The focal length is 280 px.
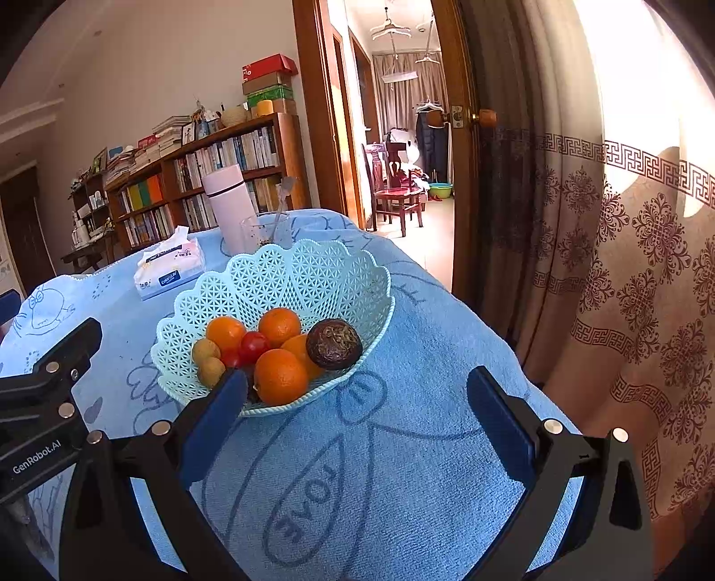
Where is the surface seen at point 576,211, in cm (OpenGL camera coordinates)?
(58.6, 21.4, -52.3)

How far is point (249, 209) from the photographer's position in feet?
1.290

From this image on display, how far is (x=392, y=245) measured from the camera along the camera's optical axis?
36.1cm

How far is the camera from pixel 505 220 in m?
0.859

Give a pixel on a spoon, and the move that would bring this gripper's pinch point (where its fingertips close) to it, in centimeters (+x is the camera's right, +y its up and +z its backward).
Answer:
(285,187), offset (-10.7, 20.0, -26.7)

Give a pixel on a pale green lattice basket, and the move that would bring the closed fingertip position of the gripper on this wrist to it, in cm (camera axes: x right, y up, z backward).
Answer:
[308, 272], offset (-5.2, 5.9, -17.1)

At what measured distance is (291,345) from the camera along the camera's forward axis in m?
0.200

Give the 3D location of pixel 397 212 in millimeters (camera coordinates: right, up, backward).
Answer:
(460, 842, -2769)

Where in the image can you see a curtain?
(626, 268)

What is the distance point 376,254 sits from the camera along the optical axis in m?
0.345

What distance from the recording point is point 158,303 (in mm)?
343

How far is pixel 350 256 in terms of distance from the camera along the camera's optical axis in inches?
10.79

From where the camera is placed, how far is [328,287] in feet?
0.944

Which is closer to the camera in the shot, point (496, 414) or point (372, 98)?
point (496, 414)

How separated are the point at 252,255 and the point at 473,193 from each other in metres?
0.564

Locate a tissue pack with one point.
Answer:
[170,271]

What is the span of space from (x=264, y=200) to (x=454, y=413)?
1.356 m

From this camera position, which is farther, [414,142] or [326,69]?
[414,142]

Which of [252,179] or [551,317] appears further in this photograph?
[252,179]

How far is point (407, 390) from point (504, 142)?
92.8 centimetres

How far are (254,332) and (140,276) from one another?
30.5cm

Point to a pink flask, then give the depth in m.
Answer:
(226, 208), 0.369 m
